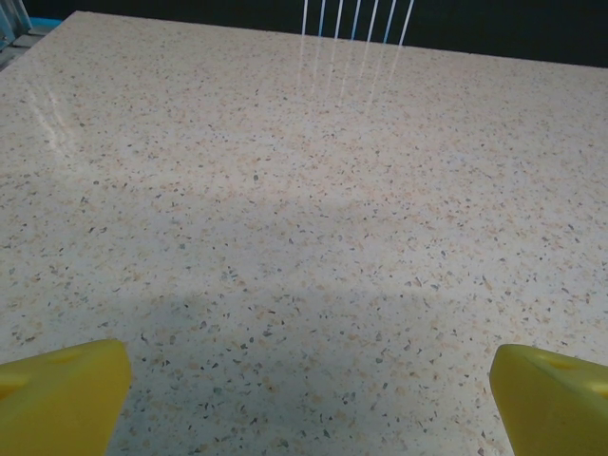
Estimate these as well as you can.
**Question:** Distance of the spot at pixel (83,300) from the lens? (Unit: centimeters)
**Answer:** Approximately 17.5 cm.

**Question:** I want to know how far the spot at pixel (208,333) is from the camera. (Unit: centimeters)
**Answer:** Approximately 17.0 cm.

**Question:** Tell me how far into the scene the spot at pixel (178,427) sits, measured from the camera. (Unit: centimeters)
**Answer:** Approximately 14.4 cm.

**Question:** Which is the far one, the spot at pixel (283,281) or the spot at pixel (222,127)?
**Answer:** The spot at pixel (222,127).

**Question:** the depth at the spot at pixel (422,329)? (Unit: centimeters)
**Answer:** Approximately 18.2 cm.

